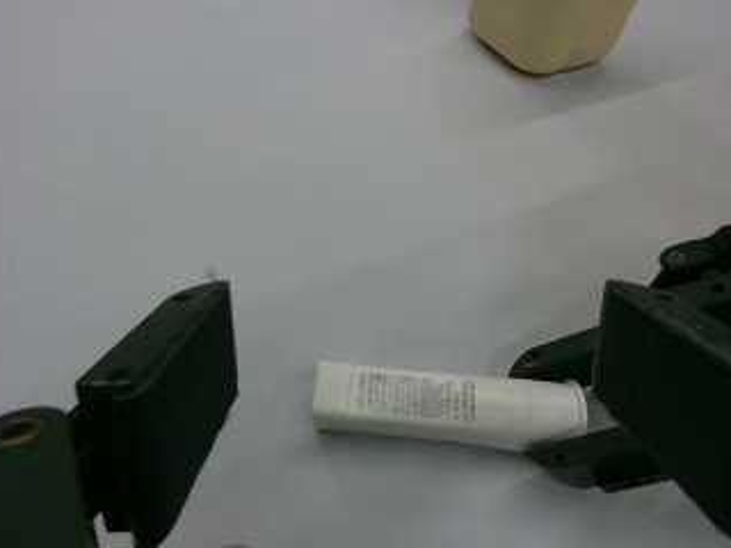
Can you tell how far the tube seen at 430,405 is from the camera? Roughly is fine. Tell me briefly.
The tube seen at 430,405 sits about 16 cm away.
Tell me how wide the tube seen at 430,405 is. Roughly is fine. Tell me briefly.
2 cm
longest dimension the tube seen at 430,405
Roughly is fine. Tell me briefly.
It measures roughly 9 cm.
